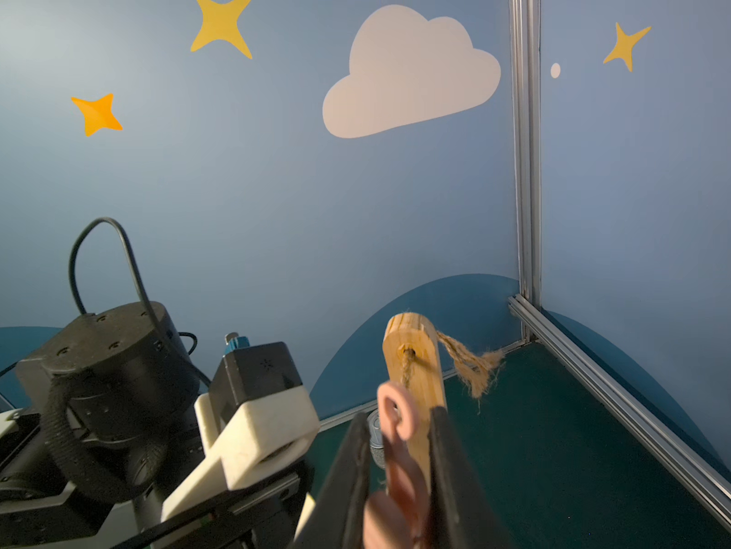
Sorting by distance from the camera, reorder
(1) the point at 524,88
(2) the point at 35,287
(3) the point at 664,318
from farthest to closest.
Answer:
(2) the point at 35,287 > (1) the point at 524,88 > (3) the point at 664,318

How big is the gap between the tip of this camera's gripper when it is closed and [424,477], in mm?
29

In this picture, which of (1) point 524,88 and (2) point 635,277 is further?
(1) point 524,88

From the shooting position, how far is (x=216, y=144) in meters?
0.465

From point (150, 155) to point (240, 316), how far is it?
0.893 feet

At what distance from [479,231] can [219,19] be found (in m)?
0.518

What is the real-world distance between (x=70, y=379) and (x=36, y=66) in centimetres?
45.0

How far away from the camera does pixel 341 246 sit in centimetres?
56.0

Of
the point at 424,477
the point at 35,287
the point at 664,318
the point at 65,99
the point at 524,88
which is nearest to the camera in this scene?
the point at 424,477

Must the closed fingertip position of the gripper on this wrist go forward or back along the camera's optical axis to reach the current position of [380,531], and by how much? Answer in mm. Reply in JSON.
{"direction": "back", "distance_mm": 39}

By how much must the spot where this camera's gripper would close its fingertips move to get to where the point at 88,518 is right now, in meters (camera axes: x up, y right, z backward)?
(-0.088, -0.171, -0.107)

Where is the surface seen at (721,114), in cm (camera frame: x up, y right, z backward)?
(14.3, 34.2, -25.6)

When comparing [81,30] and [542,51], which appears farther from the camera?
[542,51]

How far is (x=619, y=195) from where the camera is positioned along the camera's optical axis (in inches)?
15.22

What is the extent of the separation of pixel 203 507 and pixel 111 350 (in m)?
0.088

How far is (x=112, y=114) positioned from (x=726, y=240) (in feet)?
2.466

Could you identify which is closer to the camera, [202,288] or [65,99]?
[65,99]

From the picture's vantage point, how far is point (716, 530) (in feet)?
1.214

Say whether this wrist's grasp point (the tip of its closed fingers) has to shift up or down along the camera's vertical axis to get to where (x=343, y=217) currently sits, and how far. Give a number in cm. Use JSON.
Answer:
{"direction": "up", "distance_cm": 14.1}

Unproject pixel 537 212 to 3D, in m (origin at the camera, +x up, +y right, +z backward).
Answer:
(0.112, 0.334, -0.562)

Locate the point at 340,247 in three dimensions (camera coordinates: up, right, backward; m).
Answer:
(0.048, -0.043, -0.561)

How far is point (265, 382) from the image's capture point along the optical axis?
14.4 centimetres

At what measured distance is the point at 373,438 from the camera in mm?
260

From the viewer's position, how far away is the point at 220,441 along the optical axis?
5.69 inches

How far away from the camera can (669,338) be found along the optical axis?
382 mm

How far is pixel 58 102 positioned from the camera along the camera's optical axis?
1.382ft

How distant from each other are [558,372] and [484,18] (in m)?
0.622
